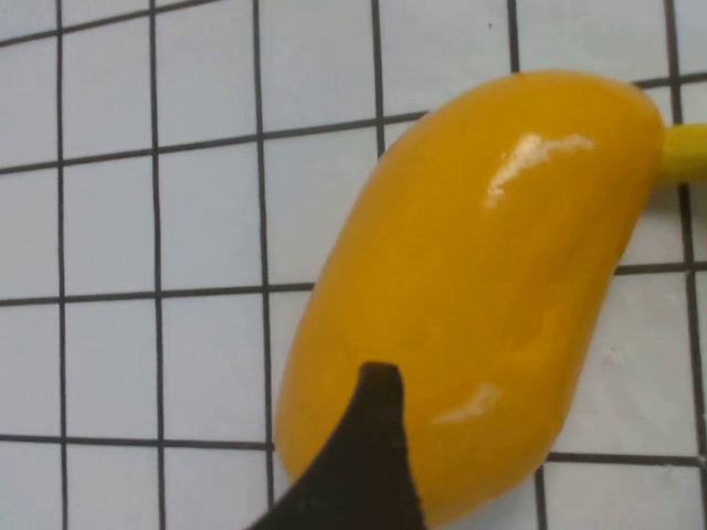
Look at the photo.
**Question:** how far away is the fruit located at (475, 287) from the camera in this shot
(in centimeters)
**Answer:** 13.8 cm

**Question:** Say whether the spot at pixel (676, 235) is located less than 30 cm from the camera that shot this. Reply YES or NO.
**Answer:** YES

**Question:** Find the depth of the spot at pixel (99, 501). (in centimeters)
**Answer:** 22.7 cm

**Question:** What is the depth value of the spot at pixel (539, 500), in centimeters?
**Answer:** 17.6 cm

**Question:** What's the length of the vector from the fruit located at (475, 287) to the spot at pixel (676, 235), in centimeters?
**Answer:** 6.3 cm

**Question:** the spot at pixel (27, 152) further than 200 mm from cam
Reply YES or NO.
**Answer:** YES

